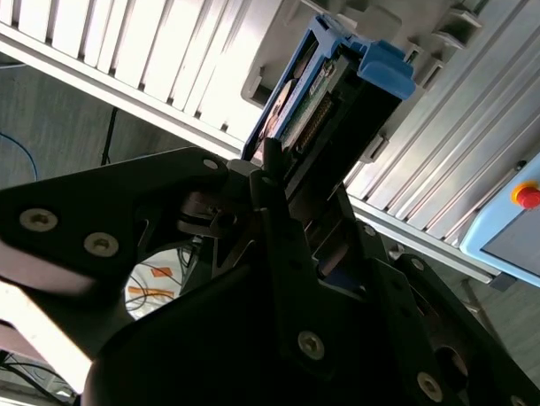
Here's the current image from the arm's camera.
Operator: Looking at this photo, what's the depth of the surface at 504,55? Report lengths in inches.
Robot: About 17 in.
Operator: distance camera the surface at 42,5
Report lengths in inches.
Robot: About 16 in.
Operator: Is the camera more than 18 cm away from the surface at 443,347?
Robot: No.
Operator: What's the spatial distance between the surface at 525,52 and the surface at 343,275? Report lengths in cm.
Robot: About 47 cm.
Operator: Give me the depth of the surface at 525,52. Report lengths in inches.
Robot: About 17 in.
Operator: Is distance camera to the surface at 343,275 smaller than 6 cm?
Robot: No.
